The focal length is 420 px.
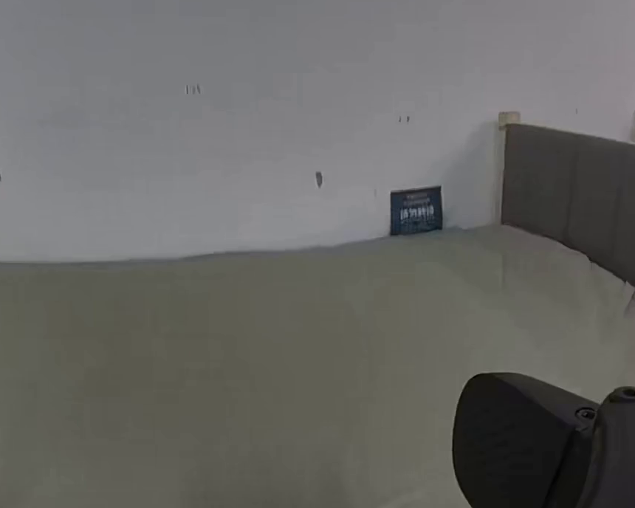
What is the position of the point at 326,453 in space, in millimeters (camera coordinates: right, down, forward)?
(21, 255, 509)

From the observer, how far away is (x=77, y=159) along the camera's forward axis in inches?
40.24

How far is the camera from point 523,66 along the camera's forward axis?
1218 mm

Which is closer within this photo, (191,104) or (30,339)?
(30,339)

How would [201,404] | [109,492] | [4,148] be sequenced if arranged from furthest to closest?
[4,148]
[201,404]
[109,492]

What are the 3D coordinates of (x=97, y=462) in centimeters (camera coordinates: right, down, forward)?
(-25.9, 28.1, 45.1)

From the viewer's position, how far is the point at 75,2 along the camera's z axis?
2.820 ft

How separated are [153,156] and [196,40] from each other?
34.7cm

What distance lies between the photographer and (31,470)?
0.411 metres

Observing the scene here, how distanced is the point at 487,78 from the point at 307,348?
101.5 centimetres

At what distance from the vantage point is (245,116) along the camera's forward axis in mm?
1087

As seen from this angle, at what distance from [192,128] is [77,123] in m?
0.332

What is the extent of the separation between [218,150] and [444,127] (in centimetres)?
68.6

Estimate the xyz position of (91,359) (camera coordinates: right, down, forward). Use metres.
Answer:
(-0.381, 0.200, 0.653)

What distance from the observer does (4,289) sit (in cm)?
87.2

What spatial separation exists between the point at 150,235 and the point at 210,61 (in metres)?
0.528

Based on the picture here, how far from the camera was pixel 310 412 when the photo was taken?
58.2cm

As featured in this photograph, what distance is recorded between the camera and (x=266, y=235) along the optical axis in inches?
48.13

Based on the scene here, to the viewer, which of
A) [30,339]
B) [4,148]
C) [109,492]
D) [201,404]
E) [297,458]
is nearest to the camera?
[109,492]

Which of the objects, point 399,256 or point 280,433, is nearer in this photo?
point 280,433

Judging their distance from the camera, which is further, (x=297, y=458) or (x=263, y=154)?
(x=263, y=154)

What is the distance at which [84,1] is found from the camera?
86.5 cm

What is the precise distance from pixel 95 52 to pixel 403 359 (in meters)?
1.052
